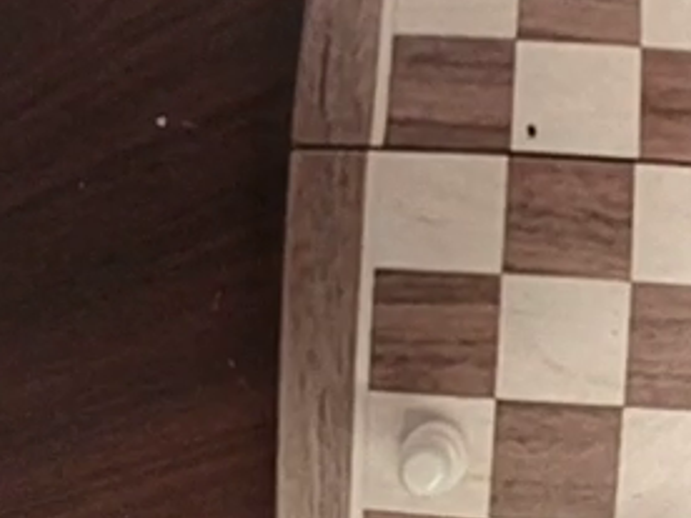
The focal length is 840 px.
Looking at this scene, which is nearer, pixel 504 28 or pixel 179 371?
pixel 504 28

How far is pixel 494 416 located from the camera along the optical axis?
0.640 ft

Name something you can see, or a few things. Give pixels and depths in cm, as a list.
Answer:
- thick checkered wooden chessboard (324, 198): 20.8 cm

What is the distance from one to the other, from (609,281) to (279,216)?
0.310 ft

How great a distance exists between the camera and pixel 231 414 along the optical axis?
0.777ft

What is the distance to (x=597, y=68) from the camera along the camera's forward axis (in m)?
0.195

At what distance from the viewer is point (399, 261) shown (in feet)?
0.665

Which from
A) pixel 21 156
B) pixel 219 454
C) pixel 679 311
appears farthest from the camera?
pixel 21 156

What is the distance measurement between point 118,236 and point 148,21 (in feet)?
0.220

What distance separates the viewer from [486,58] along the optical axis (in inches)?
7.93

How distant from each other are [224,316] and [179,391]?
0.085 feet

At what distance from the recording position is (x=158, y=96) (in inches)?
9.82

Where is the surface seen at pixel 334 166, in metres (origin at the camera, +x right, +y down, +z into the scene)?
(-0.003, -0.023, 0.208)

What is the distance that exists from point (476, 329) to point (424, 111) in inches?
2.15

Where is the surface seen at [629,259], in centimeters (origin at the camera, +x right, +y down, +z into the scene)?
(6.6, 0.0, 19.0)

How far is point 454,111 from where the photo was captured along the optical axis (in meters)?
0.202

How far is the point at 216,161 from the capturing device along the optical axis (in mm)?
243

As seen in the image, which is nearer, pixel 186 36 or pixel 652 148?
pixel 652 148
